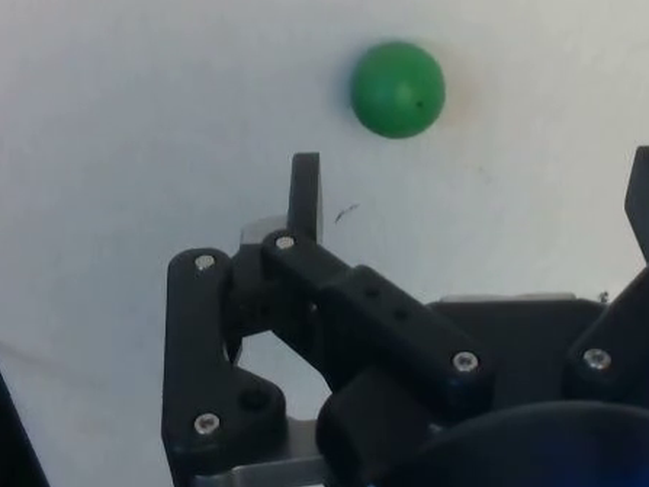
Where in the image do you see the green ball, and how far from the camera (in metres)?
(398, 90), 0.392 metres

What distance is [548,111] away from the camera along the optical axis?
0.431m

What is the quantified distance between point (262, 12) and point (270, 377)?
246mm

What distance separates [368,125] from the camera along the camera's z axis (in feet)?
1.342

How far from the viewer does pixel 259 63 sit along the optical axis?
0.432 metres

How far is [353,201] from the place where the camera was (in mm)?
476

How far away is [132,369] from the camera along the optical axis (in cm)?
57.5

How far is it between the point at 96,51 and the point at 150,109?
0.037m

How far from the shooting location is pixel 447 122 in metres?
0.441

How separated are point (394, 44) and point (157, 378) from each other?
11.30 inches

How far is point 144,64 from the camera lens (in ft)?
1.439

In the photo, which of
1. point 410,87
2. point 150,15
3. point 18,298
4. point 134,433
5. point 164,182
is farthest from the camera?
point 134,433

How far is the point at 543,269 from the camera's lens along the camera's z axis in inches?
19.33

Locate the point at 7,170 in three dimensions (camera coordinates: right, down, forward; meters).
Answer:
(-0.168, -0.038, 0.486)

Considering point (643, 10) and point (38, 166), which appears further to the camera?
point (38, 166)

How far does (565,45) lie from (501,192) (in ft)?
0.279

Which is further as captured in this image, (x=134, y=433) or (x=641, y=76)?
(x=134, y=433)

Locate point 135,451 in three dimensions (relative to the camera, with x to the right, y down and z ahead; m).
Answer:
(-0.133, 0.147, 0.628)
